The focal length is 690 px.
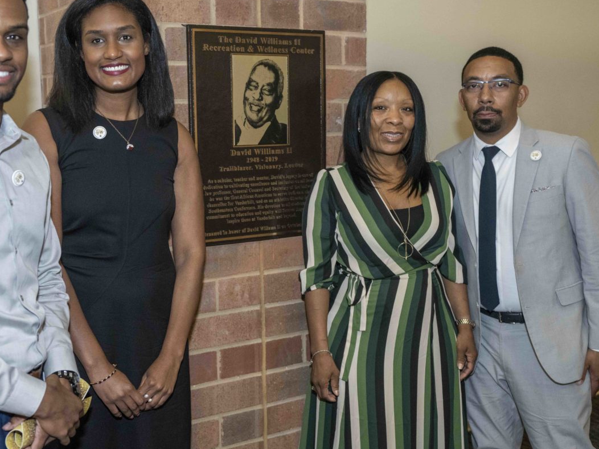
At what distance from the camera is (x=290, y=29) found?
8.98 ft

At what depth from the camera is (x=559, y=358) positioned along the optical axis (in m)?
2.53

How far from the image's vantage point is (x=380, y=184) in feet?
8.45

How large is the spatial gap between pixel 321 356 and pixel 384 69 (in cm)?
143

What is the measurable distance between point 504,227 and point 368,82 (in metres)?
0.73

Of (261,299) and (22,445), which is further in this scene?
(261,299)

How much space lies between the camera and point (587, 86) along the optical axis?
13.5ft

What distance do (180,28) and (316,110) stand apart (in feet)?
2.22

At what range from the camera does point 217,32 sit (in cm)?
253

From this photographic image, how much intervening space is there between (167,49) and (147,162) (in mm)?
520

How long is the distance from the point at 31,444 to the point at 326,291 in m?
1.23

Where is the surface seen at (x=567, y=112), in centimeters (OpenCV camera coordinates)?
(152, -64, 405)

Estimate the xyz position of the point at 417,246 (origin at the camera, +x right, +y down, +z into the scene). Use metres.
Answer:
(0.42, 0.08, 2.53)

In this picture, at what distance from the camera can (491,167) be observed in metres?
2.62

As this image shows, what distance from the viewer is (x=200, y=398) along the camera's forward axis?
8.73 feet

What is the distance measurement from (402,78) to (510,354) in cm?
109

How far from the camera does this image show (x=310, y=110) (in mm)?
2831

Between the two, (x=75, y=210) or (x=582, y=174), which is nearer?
(x=75, y=210)

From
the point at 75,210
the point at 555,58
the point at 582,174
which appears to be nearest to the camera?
the point at 75,210

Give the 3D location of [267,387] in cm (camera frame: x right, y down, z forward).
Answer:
(-13, 67, 284)

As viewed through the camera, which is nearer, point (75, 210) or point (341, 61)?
point (75, 210)

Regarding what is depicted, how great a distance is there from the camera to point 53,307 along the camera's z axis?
5.95ft

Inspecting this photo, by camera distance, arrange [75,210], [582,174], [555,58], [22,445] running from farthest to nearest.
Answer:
[555,58], [582,174], [75,210], [22,445]
